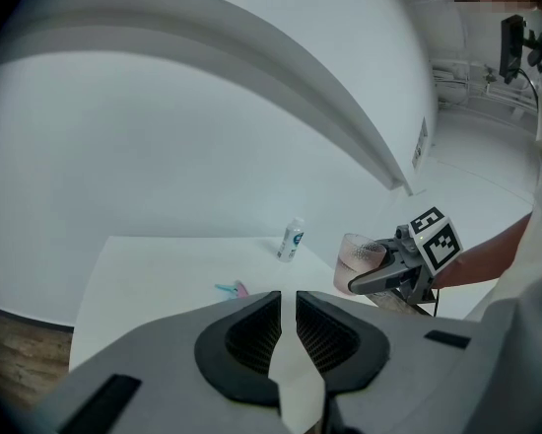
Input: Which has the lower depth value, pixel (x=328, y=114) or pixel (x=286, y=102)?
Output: pixel (x=286, y=102)
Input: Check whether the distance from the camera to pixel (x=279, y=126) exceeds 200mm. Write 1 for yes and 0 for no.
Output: 1
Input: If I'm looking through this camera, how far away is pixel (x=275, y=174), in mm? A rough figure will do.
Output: 635mm
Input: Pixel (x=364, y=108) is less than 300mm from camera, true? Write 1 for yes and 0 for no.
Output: 0
